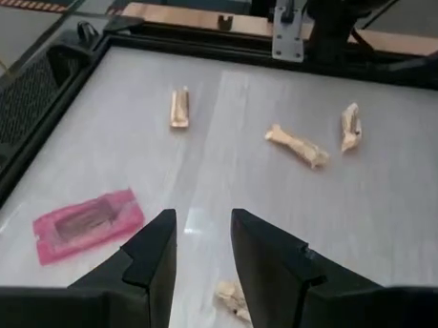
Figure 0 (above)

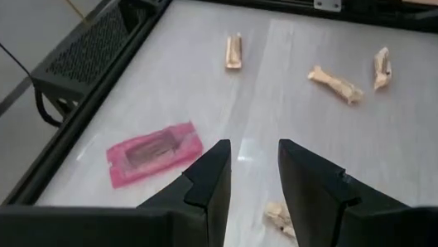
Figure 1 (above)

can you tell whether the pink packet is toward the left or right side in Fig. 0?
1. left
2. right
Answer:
1. left
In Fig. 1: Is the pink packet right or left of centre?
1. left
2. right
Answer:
1. left
